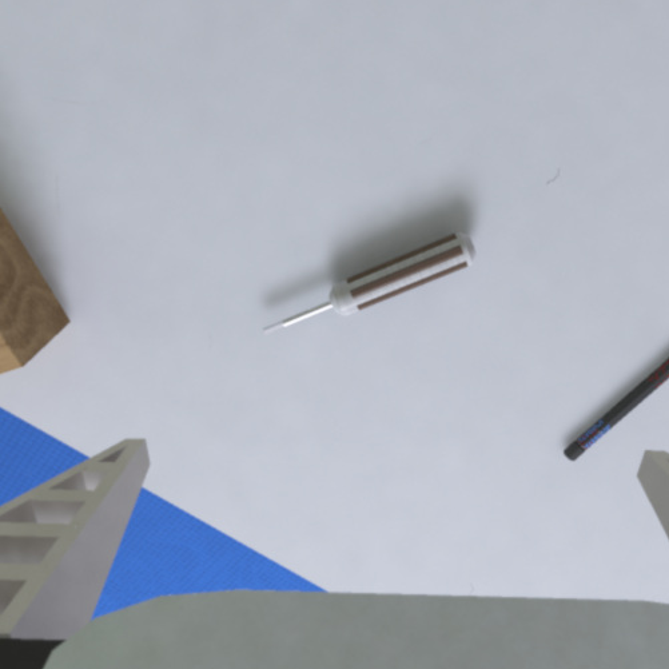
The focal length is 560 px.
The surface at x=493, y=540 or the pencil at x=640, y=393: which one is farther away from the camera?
The surface at x=493, y=540
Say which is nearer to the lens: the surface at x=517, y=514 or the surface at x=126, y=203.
The surface at x=126, y=203
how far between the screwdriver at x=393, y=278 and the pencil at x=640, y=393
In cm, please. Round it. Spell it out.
Fourteen centimetres
